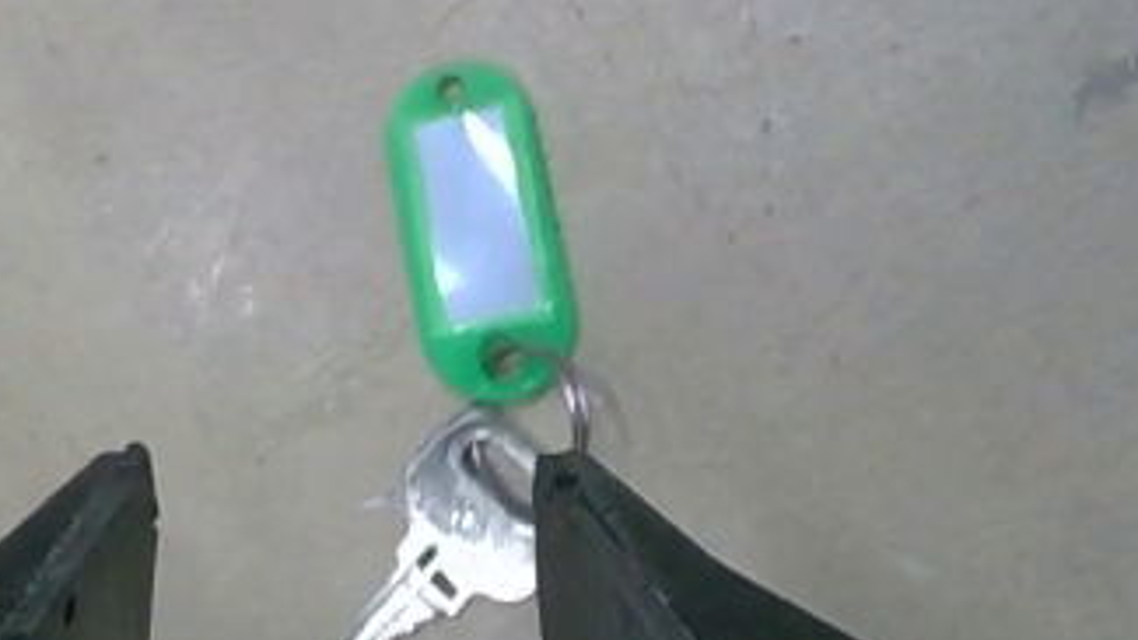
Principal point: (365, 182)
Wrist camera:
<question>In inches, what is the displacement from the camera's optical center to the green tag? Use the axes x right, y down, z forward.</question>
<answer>(0.6, 0.2, 8.4)</answer>
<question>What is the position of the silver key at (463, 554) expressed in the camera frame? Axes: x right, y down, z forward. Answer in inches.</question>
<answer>(0.5, 2.1, 8.4)</answer>
